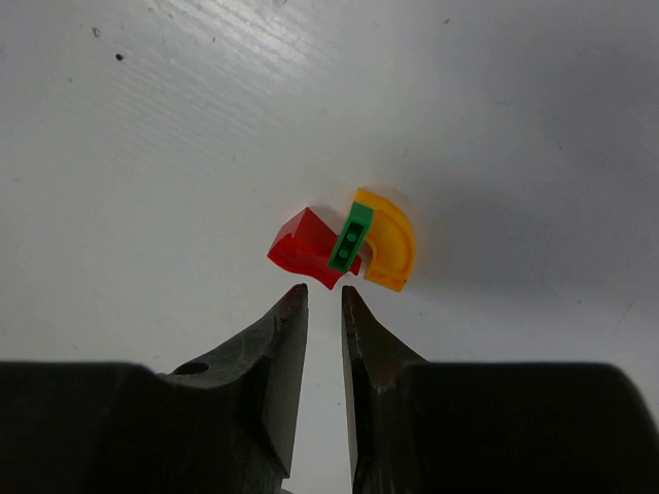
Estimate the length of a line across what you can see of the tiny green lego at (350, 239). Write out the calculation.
True size ≈ 2.5 cm
Edges: (337, 270), (365, 206)
Size in pixels = √((365 − 337)² + (270 − 206)²) = 70 px
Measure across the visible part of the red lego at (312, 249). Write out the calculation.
True size ≈ 2.1 cm
Edges: (300, 272), (326, 224)
Size in pixels = √((326 − 300)² + (272 − 224)²) = 55 px
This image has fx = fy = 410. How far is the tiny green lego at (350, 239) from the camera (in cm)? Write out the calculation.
Depth = focal length × true size ÷ size in pixels = 410 × 2.5 ÷ 70 = 14.6 cm
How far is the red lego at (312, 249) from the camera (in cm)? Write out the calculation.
Depth = focal length × true size ÷ size in pixels = 410 × 2.1 ÷ 55 = 15.7 cm
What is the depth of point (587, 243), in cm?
14.0
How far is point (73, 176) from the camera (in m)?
0.167
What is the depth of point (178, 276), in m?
0.192
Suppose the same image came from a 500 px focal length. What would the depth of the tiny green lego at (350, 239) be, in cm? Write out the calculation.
Depth = focal length × true size ÷ size in pixels = 500 × 2.5 ÷ 70 = 17.9 cm
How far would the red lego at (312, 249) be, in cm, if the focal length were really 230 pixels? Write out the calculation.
Depth = focal length × true size ÷ size in pixels = 230 × 2.1 ÷ 55 = 8.8 cm
